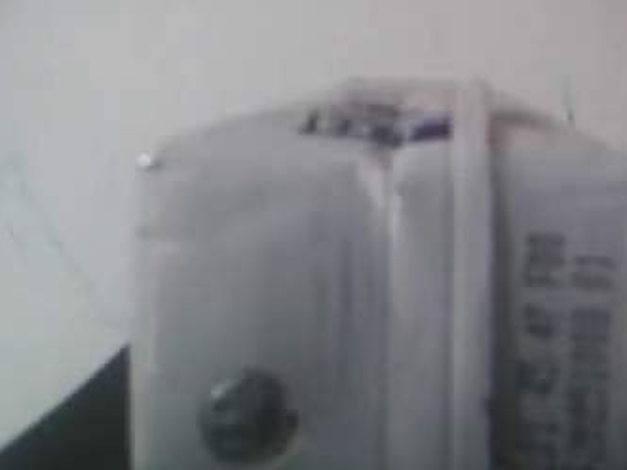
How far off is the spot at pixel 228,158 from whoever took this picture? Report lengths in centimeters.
7.4 centimeters
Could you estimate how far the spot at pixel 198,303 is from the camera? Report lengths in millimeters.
75 millimeters
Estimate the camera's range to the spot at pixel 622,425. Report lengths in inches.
2.9 inches
